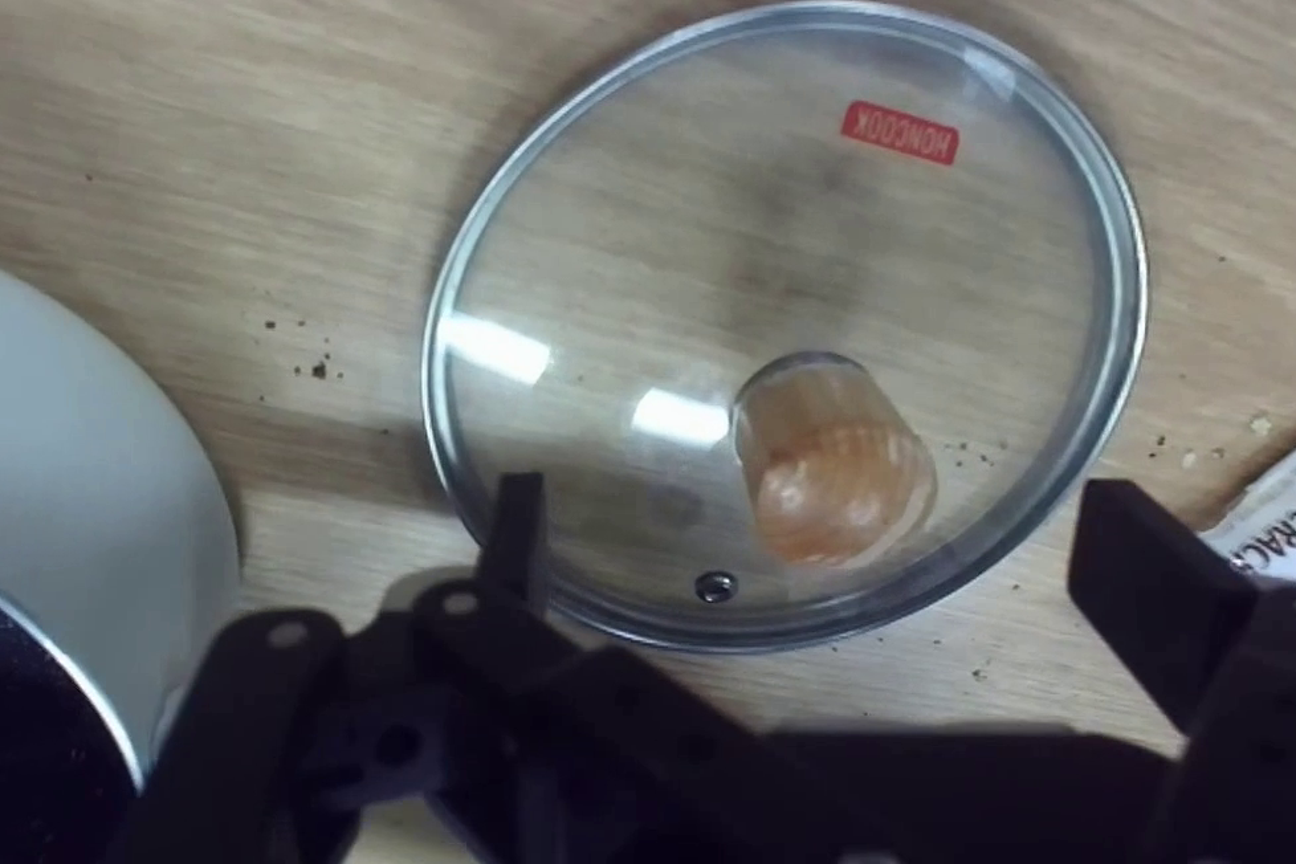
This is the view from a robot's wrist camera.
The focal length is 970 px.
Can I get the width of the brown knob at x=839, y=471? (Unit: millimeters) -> around 35 mm
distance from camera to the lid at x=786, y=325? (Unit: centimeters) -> around 23.3 cm
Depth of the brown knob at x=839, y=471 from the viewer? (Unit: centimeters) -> around 18.7 cm
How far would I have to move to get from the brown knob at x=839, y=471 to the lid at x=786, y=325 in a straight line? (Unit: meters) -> around 0.055 m
